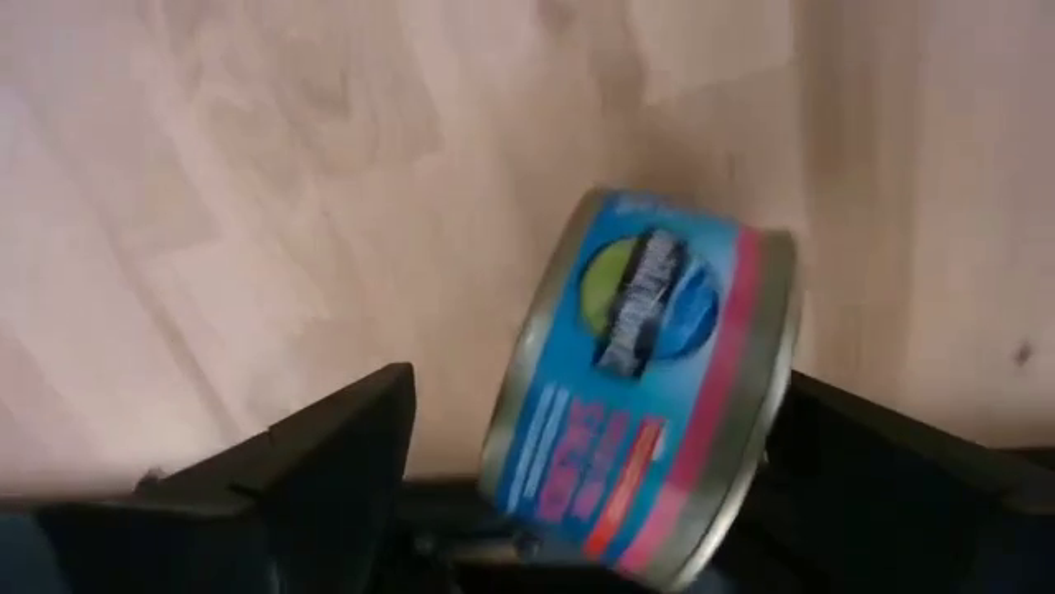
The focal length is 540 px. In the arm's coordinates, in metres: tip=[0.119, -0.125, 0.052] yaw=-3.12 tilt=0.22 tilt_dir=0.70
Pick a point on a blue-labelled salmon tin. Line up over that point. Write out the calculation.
Blue-labelled salmon tin: pixel (650, 368)
Spot straight below the gripper: (581, 396)
Gap right in the image ≈ 0.011 m
Gap up in the image ≈ 0.018 m
Image right, in the arm's axes = (cos(yaw), sin(yaw)) = (cos(-3.12), sin(-3.12)) = (-1.000, -0.022)
Image up, in the arm's axes = (-sin(yaw), cos(yaw)) = (0.022, -1.000)
Move = gap right × image right + gap up × image up = 0.011 × (-1.000, -0.022) + 0.018 × (0.022, -1.000) = (-0.011, -0.018) m
Goal = tip + move = (0.119, -0.125) + (-0.011, -0.018) = (0.108, -0.143) m
Length of the move = √((-0.011)² + (-0.018)²) = 0.021 m
Lined up before the move (within 0.02 m)? 0.021 ≥ 0.02, so no
